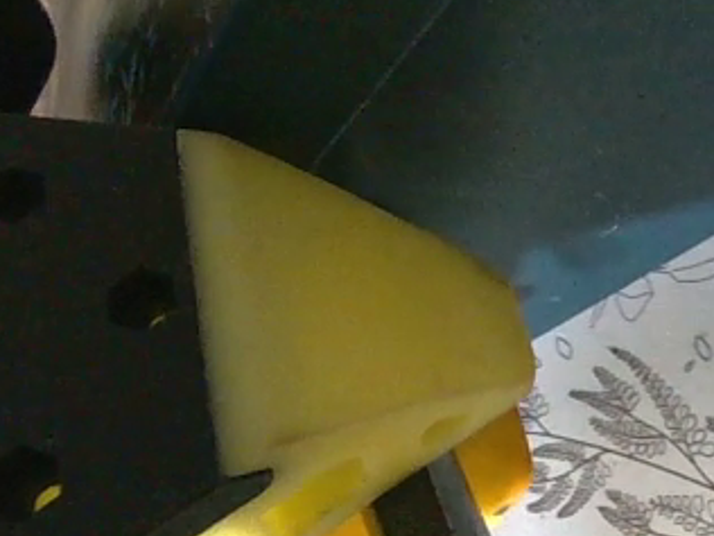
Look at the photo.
Q: Along the camera's viewing axis, how much farther is the spot at (550,362) than the spot at (466,367)?
(1) 1.1 inches
(2) 1.9 inches
(3) 0.7 inches
(4) 3.1 inches
A: 4
Q: How far do you reckon the spot at (145,485) is from the spot at (132,512)? Answer in inches.
A: 0.1 inches
Q: the spot at (132,512) further than 2 inches from cam
(1) Yes
(2) No
A: 1
Q: Does the gap between the lens and the spot at (218,202) exceed 1.7 inches?
(1) No
(2) Yes
A: 2
Q: From the spot at (550,362), how far is the spot at (310,84)?
(1) 2.5 inches
(2) 3.8 inches
A: 2
Q: distance from camera to the spot at (145,485)?
(1) 1.5 inches
(2) 2.8 inches
A: 2
Q: Find the distance between the spot at (89,485) and the camera.
(1) 2.8 inches
(2) 4.6 inches
A: 1
Q: Judging from the image, how far is the spot at (89,485) from the spot at (466,367)?
(1) 0.8 inches
(2) 1.4 inches
A: 2
